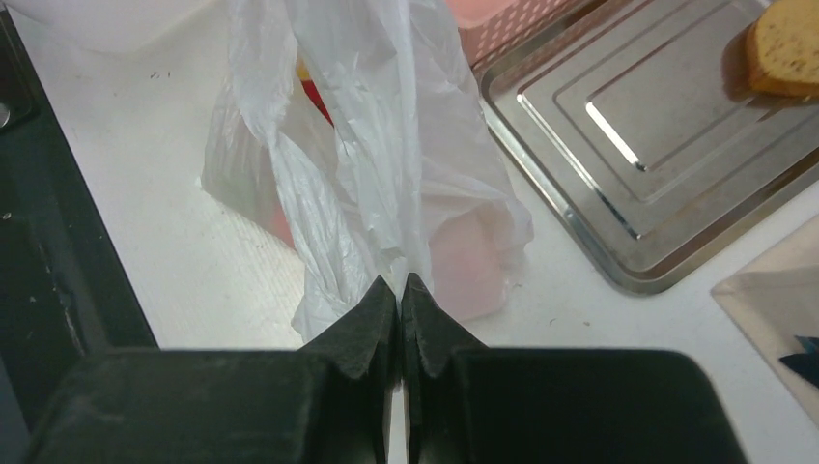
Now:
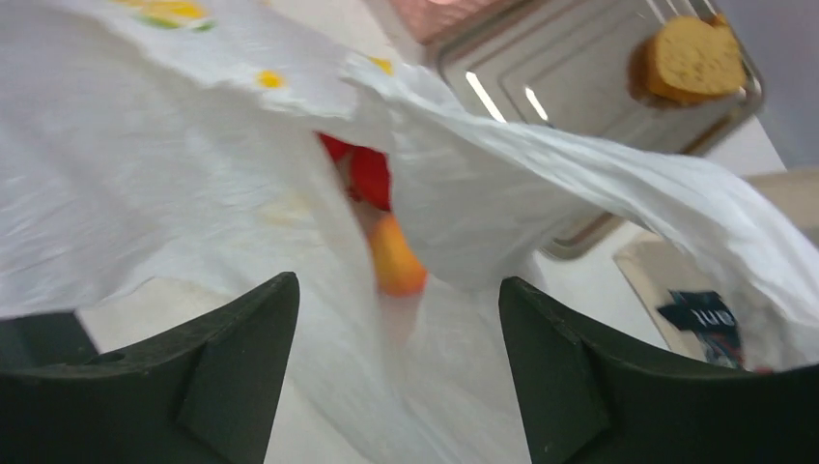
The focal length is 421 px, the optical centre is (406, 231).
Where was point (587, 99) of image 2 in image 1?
[665, 107]
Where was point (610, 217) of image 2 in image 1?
[704, 242]
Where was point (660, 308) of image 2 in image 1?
[783, 358]
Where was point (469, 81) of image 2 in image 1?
[521, 103]
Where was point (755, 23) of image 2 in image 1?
out of view
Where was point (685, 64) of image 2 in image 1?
[800, 51]
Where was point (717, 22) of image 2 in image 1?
out of view
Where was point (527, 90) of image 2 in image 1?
[588, 105]
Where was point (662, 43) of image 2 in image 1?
[763, 31]
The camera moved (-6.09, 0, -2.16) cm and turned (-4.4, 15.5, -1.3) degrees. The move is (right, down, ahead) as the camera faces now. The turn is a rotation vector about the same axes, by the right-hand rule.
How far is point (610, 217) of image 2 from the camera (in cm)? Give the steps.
Match in image 1: (704, 242)
Lens distortion: small
With the camera's turn undone = (704, 242) rotated by (4.4, -15.5, 1.3) degrees = (558, 215)
Parallax in x = 558 − 610 = -52 px
Pixels from centre = 558 − 406 = 152 px
Depth = (focal length × move right − pixels from centre × move ahead) ÷ parallax = (421 × (-6.09) − 152 × (-2.16)) ÷ (-52) = (-2563.89 − (-328.32)) ÷ (-52) = -2235.57 ÷ (-52) = 43.0 cm
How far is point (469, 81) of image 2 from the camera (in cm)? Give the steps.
Match in image 1: (521, 103)
Lens distortion: small
With the camera's turn undone = (521, 103) rotated by (4.4, -15.5, 1.3) degrees = (409, 73)
Parallax in x = 409 − 469 = -60 px
Pixels from centre = 409 − 406 = 3 px
Depth = (focal length × move right − pixels from centre × move ahead) ÷ parallax = (421 × (-6.09) − 3 × (-2.16)) ÷ (-60) = (-2563.89 − (-6.48)) ÷ (-60) = -2557.41 ÷ (-60) = 42.6 cm
